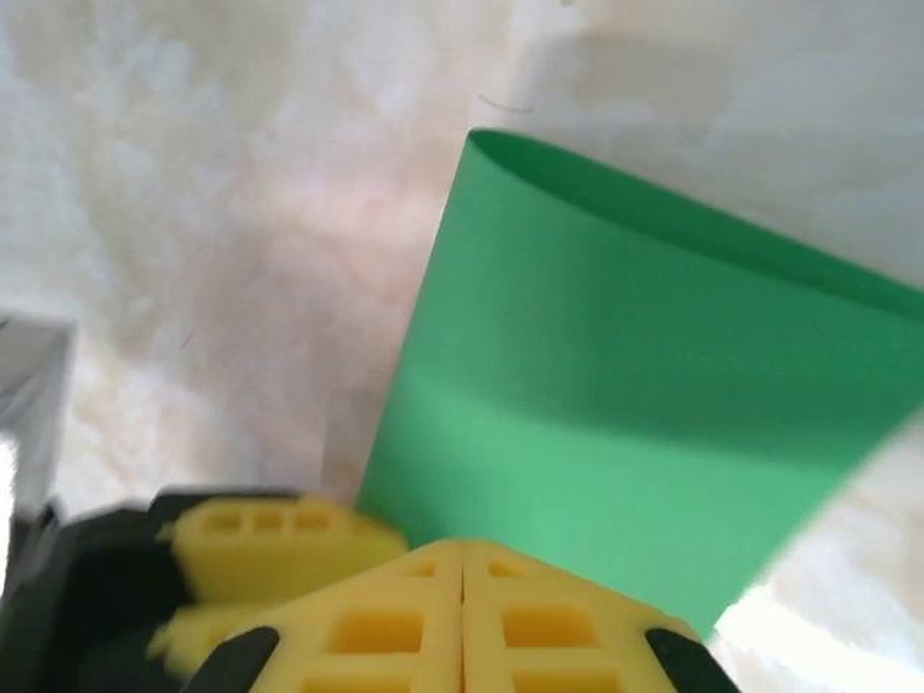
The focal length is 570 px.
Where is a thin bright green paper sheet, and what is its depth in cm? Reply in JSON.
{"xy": [640, 378], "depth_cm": 11.2}
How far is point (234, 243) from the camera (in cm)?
17.7
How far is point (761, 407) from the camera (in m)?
0.103
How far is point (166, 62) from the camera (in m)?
0.176
